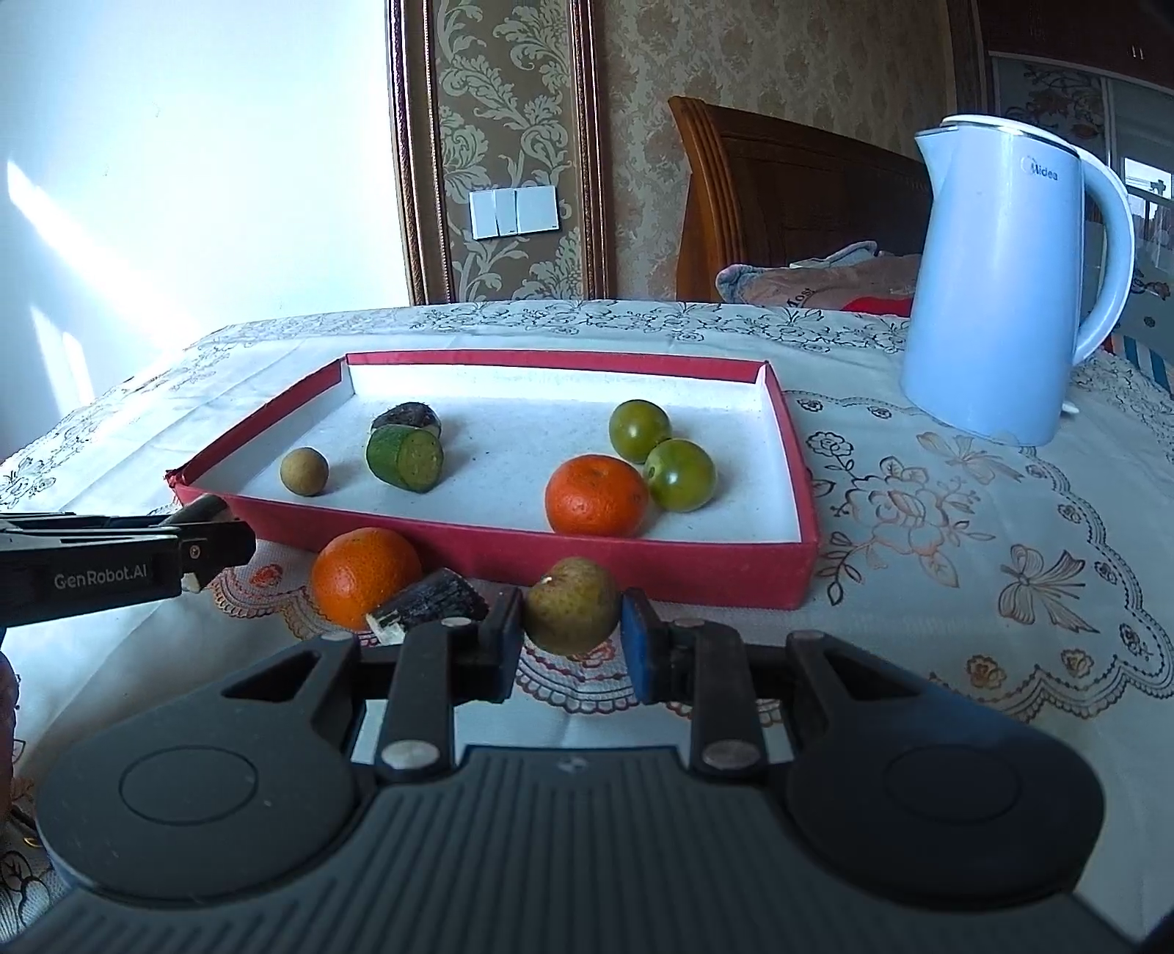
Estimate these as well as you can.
Question: To focus on the pale blue kettle at pixel column 996, row 343 instead of the brownish-yellow small fruit at pixel column 572, row 607, should a photographer set the lens farther or nearer? Format: JSON
Answer: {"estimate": "farther"}

Question: Which is safer from a crop that removes the top part of the photo, the pale blue kettle at pixel column 996, row 343 or the brownish-yellow small fruit at pixel column 572, row 607? Format: JSON
Answer: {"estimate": "the brownish-yellow small fruit"}

